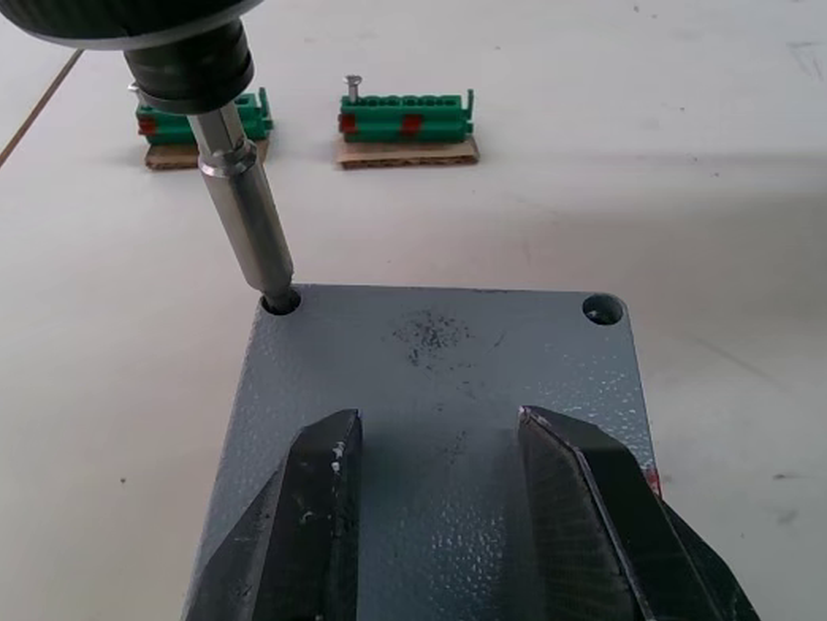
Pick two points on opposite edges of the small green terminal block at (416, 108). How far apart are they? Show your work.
Actual size: about 4.8 cm
Endpoints: (341, 108), (472, 108)
Size in pixels = 472 - 341 = 131 px
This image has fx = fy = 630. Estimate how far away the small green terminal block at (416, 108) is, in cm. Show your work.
Depth = focal length * actual size / size in pixels = 630 * 4.8 / 131 = 23.1 cm
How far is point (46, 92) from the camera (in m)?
0.269
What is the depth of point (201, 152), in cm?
9.1
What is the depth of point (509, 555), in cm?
9.2
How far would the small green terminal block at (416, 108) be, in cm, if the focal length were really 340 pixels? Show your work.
Depth = focal length * actual size / size in pixels = 340 * 4.8 / 131 = 12.5 cm
